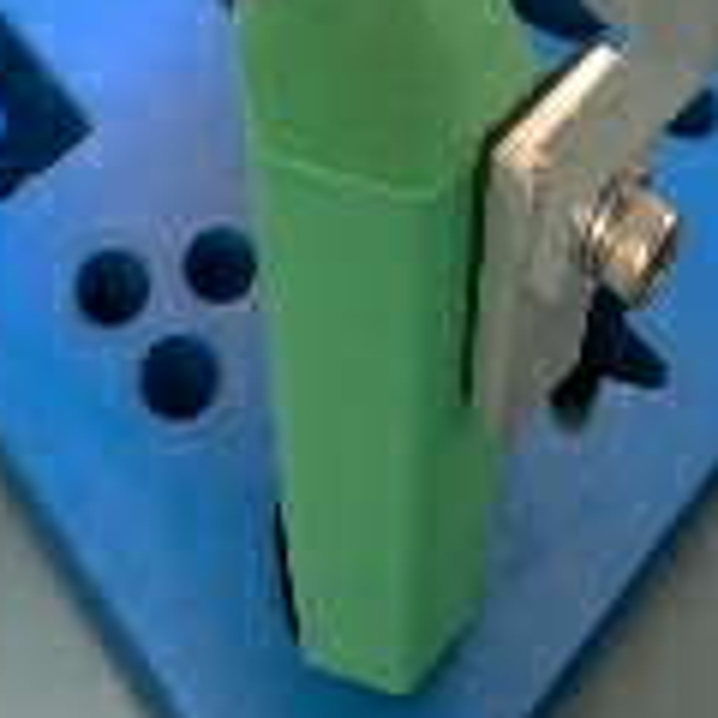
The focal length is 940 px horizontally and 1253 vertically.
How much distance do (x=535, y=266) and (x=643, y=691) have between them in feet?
0.52

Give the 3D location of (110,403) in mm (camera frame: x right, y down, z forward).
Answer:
(-57, 8, 214)

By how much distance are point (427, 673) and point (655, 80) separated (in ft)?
0.37

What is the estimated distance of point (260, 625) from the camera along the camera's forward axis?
19.2 centimetres

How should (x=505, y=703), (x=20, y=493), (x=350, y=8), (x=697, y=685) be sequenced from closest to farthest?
(x=350, y=8) < (x=505, y=703) < (x=20, y=493) < (x=697, y=685)

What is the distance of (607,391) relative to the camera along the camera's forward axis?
0.729ft

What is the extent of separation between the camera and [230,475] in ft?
0.68

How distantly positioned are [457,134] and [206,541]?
11.1cm

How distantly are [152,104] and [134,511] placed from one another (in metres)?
0.09

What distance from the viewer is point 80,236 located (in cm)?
23.5

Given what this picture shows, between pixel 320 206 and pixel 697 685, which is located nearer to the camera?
pixel 320 206

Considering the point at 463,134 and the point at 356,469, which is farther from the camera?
the point at 356,469

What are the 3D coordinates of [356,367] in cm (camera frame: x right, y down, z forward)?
(0.0, 0.1, 12.7)

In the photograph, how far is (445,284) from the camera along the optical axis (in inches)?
4.58

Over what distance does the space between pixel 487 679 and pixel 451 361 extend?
0.08 metres

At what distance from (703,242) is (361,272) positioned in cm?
15.8

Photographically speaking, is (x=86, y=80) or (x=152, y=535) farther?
(x=86, y=80)

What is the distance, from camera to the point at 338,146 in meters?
0.11

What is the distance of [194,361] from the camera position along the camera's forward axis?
0.23m

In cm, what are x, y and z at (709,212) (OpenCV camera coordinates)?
(9.3, -2.9, 24.9)

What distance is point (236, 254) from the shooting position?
0.24 metres

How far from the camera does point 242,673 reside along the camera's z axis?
187mm

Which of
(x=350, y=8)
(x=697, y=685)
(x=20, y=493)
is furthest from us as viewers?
(x=697, y=685)
